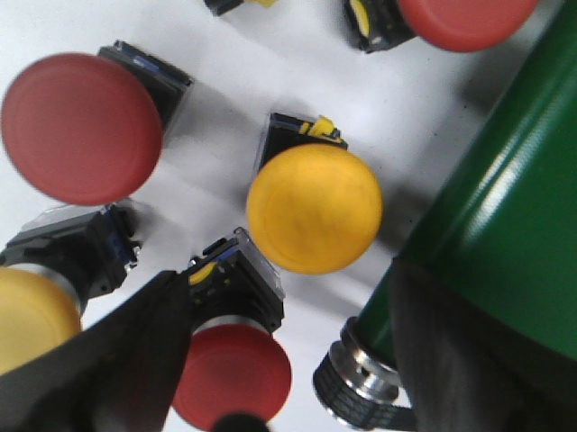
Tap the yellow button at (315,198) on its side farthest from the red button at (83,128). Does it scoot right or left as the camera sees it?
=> left
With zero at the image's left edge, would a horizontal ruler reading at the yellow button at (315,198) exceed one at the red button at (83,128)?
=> yes
